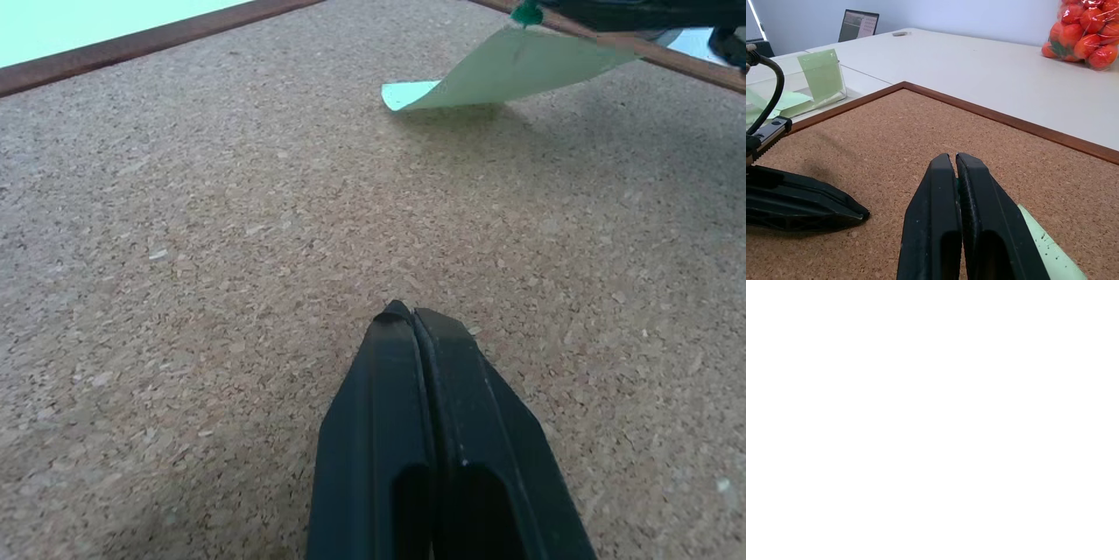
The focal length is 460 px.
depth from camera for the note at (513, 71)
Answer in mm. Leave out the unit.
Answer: 156
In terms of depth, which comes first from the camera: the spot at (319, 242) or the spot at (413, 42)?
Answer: spot at (319, 242)
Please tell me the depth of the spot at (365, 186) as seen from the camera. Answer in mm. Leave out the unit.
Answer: 141
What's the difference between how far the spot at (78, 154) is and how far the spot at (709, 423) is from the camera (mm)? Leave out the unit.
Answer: 47
